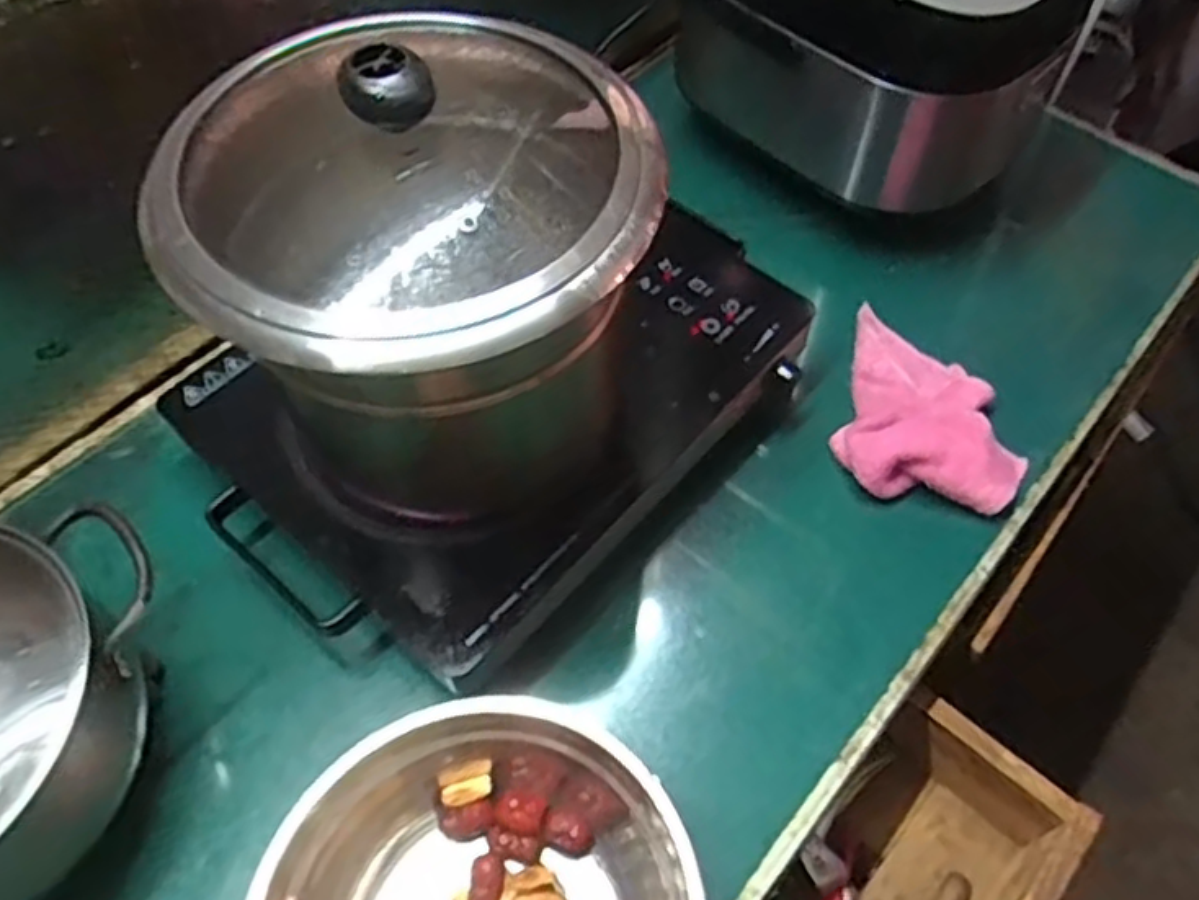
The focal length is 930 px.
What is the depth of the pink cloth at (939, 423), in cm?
73.0
